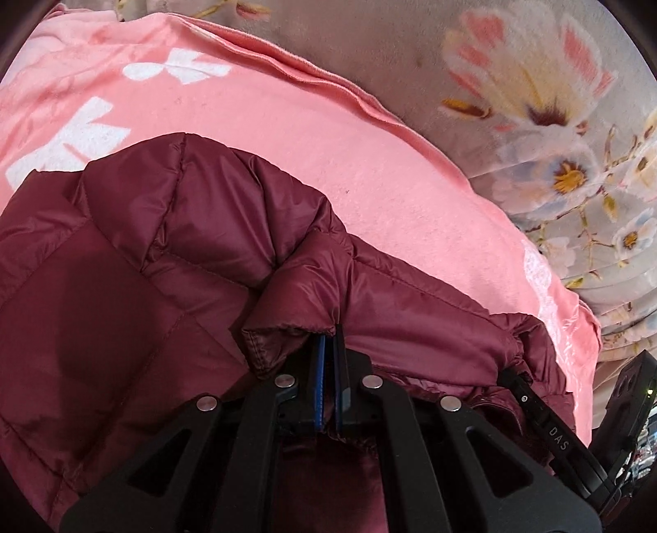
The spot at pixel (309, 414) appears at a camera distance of 6 cm.
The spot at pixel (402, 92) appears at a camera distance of 22 cm.
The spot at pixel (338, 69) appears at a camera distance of 21 cm.
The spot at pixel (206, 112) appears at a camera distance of 15 cm.
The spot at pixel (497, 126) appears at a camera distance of 20 cm.
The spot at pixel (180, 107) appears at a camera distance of 14 cm.
